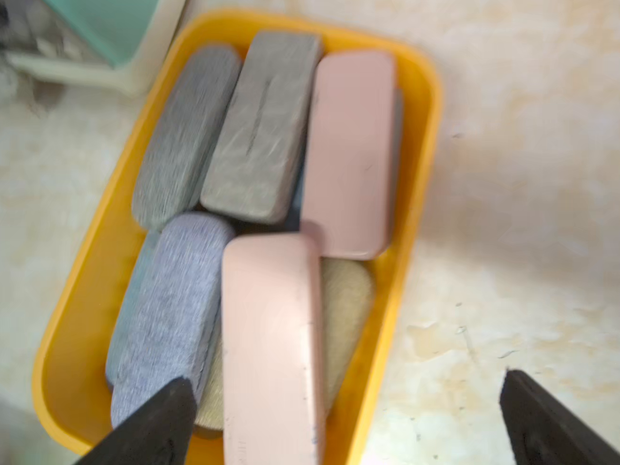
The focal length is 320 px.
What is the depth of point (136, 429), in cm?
7.2
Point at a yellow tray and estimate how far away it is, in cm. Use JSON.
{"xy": [70, 381], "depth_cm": 24.4}
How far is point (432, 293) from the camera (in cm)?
29.7
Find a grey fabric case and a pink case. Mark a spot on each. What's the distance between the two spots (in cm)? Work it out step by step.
Grey fabric case: pixel (177, 155), depth ≈ 26.3 cm
Pink case: pixel (345, 215), depth ≈ 24.9 cm
Gap in the image plane ≈ 14.6 cm
Depth gap = 26.3 − 24.9 = 1.4 cm
Distance = √(gap in the image plane² + depth gap²) = √(14.6² + 1.4²) = 14.7 cm
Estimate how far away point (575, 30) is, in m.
0.35
